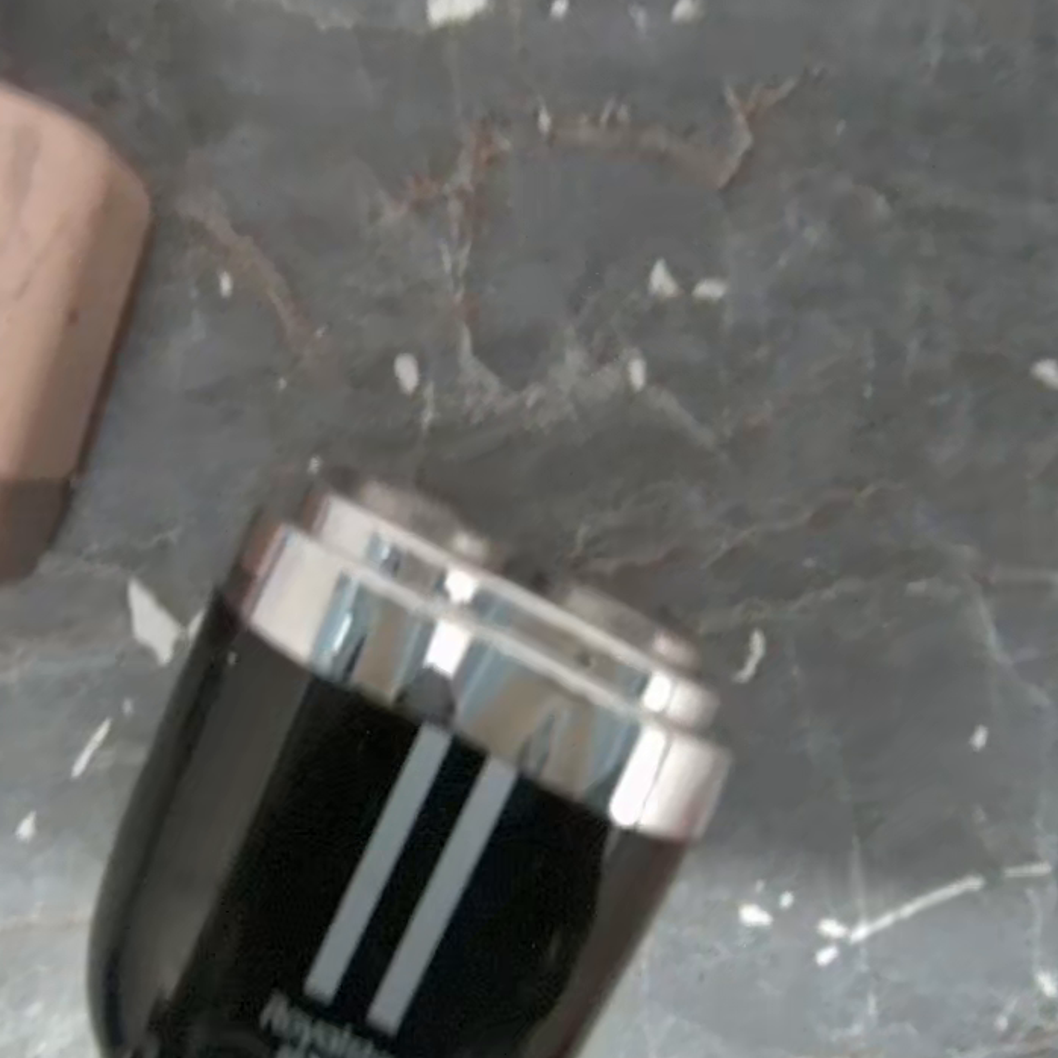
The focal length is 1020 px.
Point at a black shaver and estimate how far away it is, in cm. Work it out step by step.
Location: (438, 767)
Opposite edges: (155, 741), (611, 988)
Size in the image = sqrt((611 - 155)^2 + (988 - 741)^2) = 519 px
Physical size: about 5.1 cm
Depth = focal length * physical size / size in the image = 1020 * 5.1 / 519 = 10.0 cm
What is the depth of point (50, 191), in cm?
9.6
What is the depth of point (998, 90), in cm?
11.7
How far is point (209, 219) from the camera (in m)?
0.119
